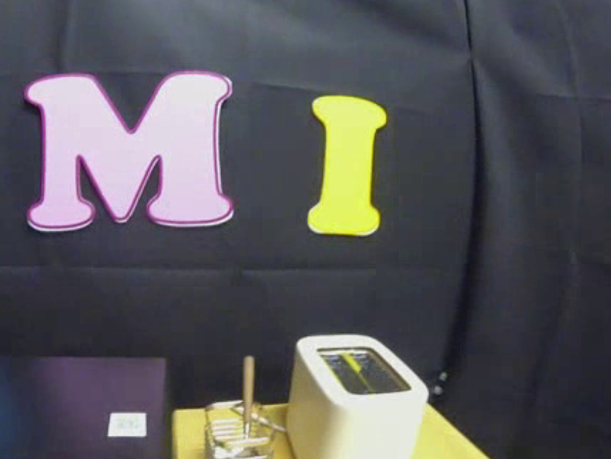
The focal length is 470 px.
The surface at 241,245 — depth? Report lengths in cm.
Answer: 88.0
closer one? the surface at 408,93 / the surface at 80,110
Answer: surface at 80,110
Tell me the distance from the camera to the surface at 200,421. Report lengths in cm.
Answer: 59.5
